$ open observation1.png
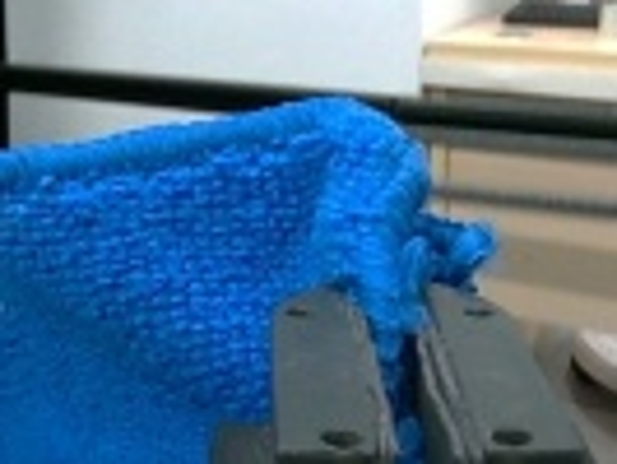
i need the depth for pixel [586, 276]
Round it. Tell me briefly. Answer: The range from the camera to pixel [586, 276] is 5 ft.
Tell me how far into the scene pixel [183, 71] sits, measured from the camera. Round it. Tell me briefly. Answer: Pixel [183, 71] has a depth from the camera of 6 ft.
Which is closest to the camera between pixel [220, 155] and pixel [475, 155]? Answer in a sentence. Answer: Comparing pixel [220, 155] and pixel [475, 155], the smaller distance from the camera belongs to pixel [220, 155].
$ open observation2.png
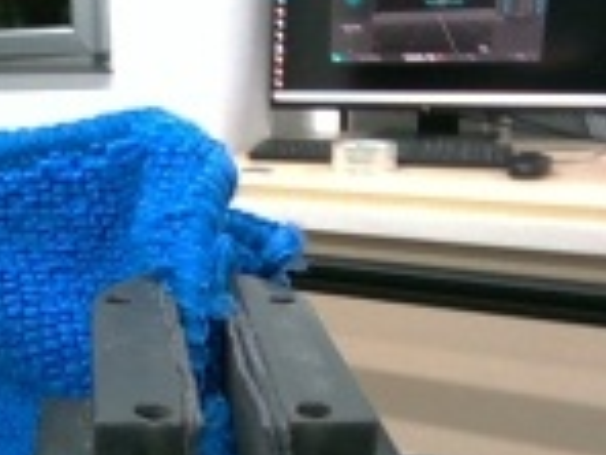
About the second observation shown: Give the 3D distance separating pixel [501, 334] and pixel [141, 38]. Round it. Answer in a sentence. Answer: The actual distance between pixel [501, 334] and pixel [141, 38] is close to 2 ft.
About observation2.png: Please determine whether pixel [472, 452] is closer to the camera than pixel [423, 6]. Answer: yes
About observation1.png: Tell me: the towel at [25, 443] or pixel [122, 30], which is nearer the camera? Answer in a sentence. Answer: When the towel at [25, 443] and pixel [122, 30] are compared by distance to the camera, the closer is the towel at [25, 443].
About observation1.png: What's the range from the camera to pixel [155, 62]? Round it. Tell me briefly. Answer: The distance between the lens and pixel [155, 62] is 6 ft.
